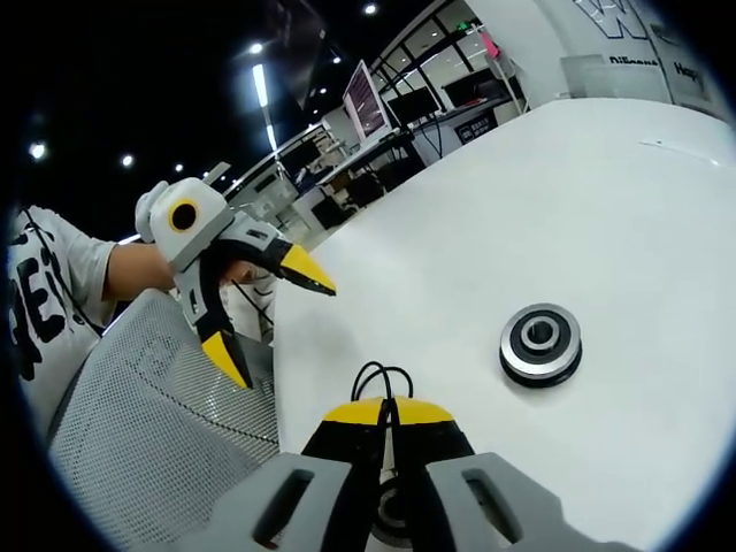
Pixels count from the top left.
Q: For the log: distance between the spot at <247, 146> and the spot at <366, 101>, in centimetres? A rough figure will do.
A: 440 cm
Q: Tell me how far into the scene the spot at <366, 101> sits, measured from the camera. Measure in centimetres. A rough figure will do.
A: 58 cm
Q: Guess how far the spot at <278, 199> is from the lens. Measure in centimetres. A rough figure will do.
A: 420 cm
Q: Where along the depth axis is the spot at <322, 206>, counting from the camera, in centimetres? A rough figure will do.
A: 344 cm
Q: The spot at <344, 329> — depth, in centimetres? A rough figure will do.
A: 22 cm
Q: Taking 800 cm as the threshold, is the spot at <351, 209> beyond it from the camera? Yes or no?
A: no
